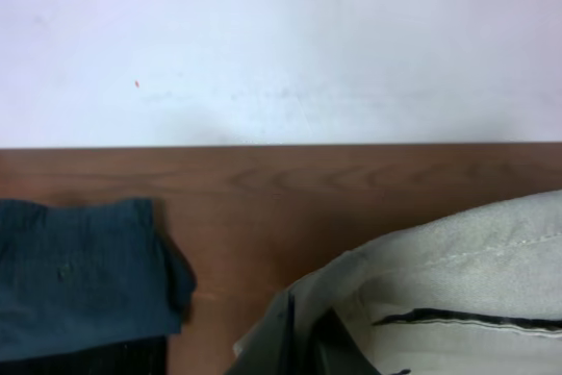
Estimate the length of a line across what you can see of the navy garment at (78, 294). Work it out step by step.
Real size: about 20.0 cm
Endpoints: (78, 209), (79, 349)
Size in the image = sqrt((79 - 78)^2 + (349 - 209)^2) = 140 px
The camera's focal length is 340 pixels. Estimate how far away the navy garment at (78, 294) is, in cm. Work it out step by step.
Depth = focal length * real size / size in the image = 340 * 20.0 / 140 = 48.6 cm
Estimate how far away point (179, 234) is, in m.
0.627
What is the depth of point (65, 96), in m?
0.626
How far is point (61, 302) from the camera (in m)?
0.429
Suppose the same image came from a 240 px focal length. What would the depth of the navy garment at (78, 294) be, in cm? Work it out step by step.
Depth = focal length * real size / size in the image = 240 * 20.0 / 140 = 34.3 cm
